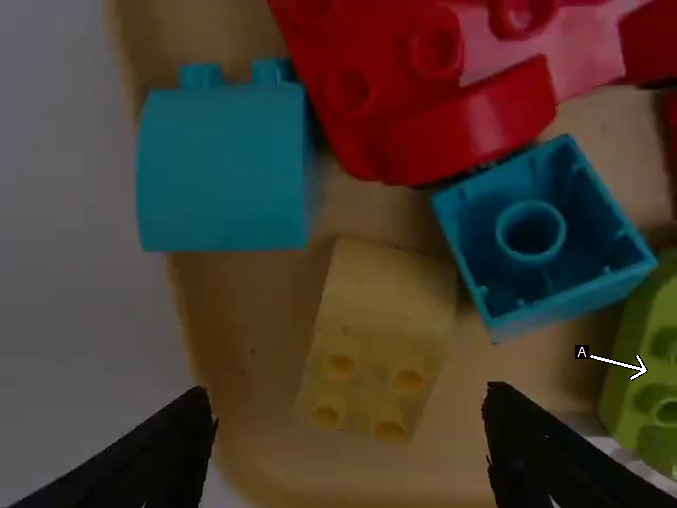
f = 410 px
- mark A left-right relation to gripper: right
